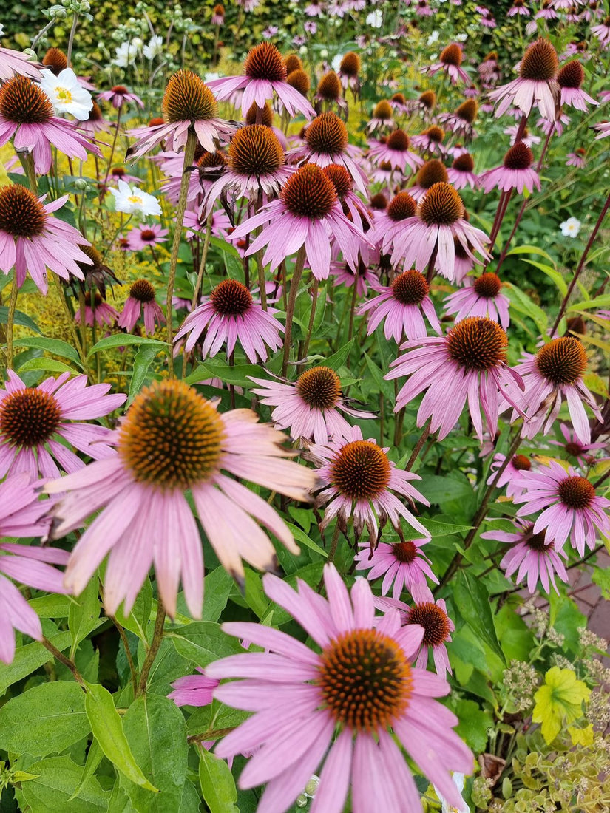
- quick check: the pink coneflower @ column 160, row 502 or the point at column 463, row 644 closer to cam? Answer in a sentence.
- Comparing the pink coneflower @ column 160, row 502 with the point at column 463, row 644, the nearer to the camera is the pink coneflower @ column 160, row 502.
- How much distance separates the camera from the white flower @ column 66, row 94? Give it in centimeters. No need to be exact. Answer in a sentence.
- The white flower @ column 66, row 94 lies at roughly 53 centimeters from the camera.
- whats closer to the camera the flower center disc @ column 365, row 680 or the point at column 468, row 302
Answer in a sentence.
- Comparing the flower center disc @ column 365, row 680 and the point at column 468, row 302, the smaller distance from the camera belongs to the flower center disc @ column 365, row 680.
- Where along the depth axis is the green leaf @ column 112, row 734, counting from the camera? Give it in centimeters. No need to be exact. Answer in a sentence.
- From the lens, the green leaf @ column 112, row 734 is about 27 centimeters away.
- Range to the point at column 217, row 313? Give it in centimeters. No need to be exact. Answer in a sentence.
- The point at column 217, row 313 lies at roughly 46 centimeters from the camera.
